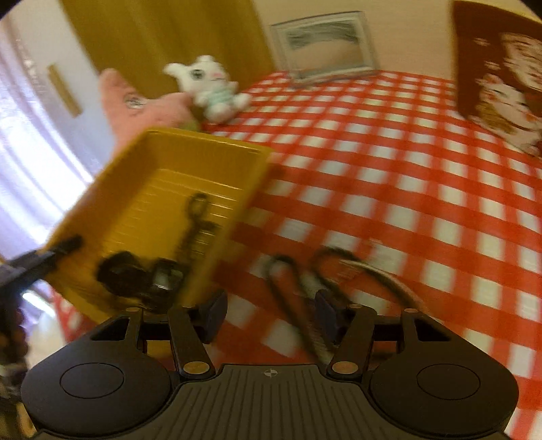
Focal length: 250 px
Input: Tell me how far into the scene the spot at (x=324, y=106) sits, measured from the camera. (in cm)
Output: approx. 44.9 cm
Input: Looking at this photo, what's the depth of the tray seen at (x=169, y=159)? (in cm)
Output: approx. 36.4 cm
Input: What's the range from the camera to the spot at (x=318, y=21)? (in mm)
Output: approx. 422 mm
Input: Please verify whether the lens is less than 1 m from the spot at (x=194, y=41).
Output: yes
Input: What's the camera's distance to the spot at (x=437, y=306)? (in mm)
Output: approx. 180 mm
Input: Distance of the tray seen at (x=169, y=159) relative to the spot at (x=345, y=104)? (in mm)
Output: approx. 340 mm
